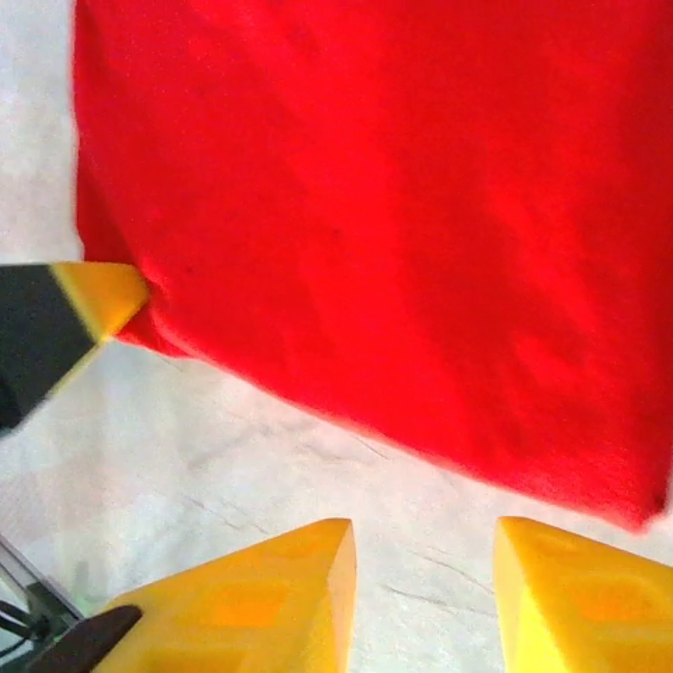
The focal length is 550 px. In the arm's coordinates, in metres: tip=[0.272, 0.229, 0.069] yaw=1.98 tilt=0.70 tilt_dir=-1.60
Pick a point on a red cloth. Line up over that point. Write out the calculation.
Red cloth: at (428, 216)
Spot straight below the gripper: (548, 454)
Offset right in the image ~ -0.034 m
Offset up in the image ~ 0.056 m
Image right, in the arm's axes = (cos(yaw), sin(yaw)) = (cos(1.98), sin(1.98)) = (-0.398, 0.917)
Image up, in the arm's axes = (-sin(yaw), cos(yaw)) = (-0.917, -0.398)
Move = offset right * image right + offset up * image up = -0.034 * (-0.398, 0.917) + 0.056 * (-0.917, -0.398) = (-0.038, -0.053) m
New position = tip + move = (0.272, 0.229) + (-0.038, -0.053) = (0.234, 0.176) m
Distance to move = sqrt((-0.038)**2 + (-0.053)**2) = 0.065 m
Lined up before moving (within 0.02 m)? 0.065 >= 0.02, so no
